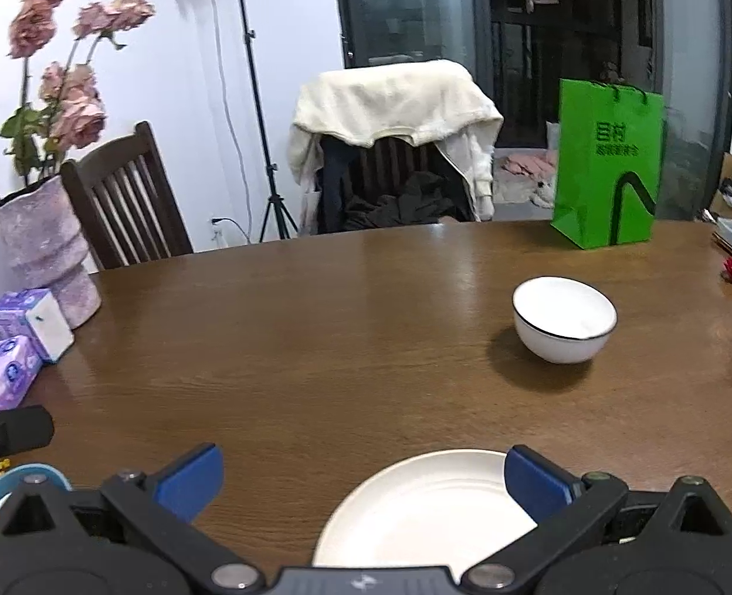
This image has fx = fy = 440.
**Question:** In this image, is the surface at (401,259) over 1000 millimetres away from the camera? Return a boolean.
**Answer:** false

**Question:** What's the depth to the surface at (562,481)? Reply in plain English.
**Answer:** From where the picture was taken, the surface at (562,481) is about 91 millimetres away.

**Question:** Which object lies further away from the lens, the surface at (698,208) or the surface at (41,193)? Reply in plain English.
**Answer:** From the camera's viewpoint, the farther of the surface at (698,208) and the surface at (41,193) is the surface at (698,208).

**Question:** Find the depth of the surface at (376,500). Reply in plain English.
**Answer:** Along the camera's viewing axis, the surface at (376,500) is 300 millimetres out.

